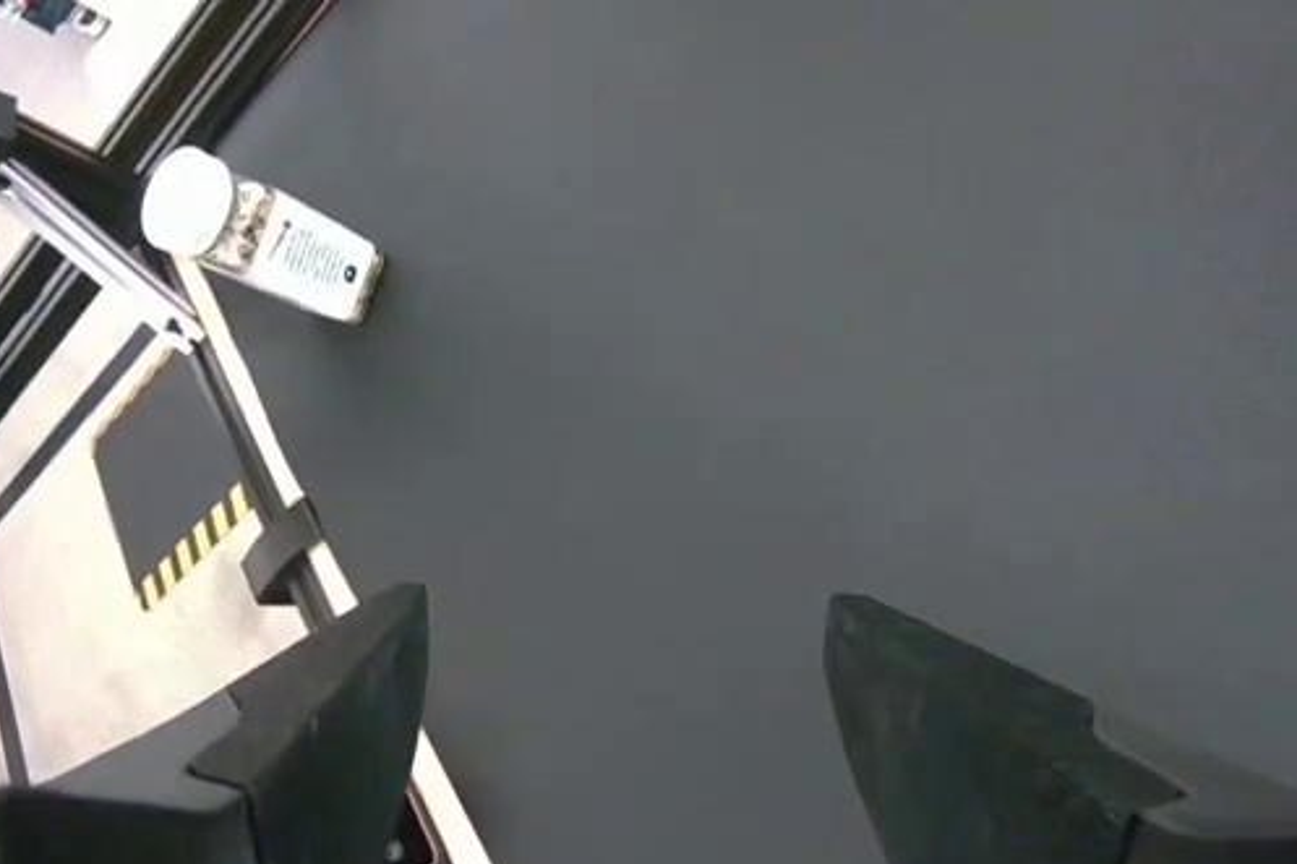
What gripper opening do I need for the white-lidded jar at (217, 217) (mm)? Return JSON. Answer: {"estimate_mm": 43}
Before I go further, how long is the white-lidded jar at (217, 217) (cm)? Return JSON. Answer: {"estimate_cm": 11.0}
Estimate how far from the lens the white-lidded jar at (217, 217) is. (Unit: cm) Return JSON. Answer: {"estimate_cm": 35.5}
